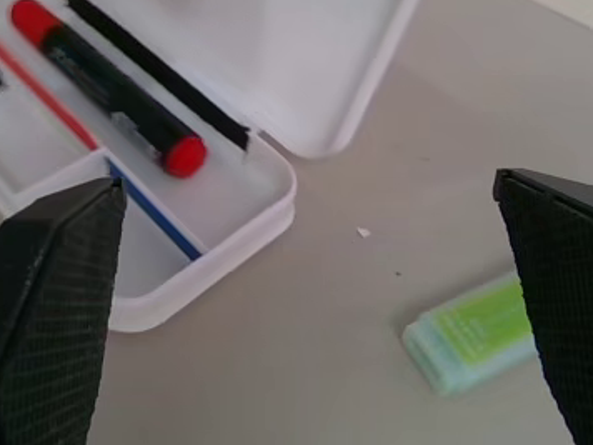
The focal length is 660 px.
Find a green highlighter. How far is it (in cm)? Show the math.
Position in the image: (475, 337)
Edges: (455, 299), (493, 375)
Size in the image = √((493 - 455)² + (375 - 299)²) = 85 px
True size ≈ 2.6 cm
Distance from the camera = focal length × true size / size in the image = 660 × 2.6 / 85 = 20.2 cm
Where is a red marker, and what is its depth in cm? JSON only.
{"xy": [175, 147], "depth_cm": 24.3}
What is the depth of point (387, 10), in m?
0.212
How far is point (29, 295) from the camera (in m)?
0.066
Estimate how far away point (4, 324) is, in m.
0.063
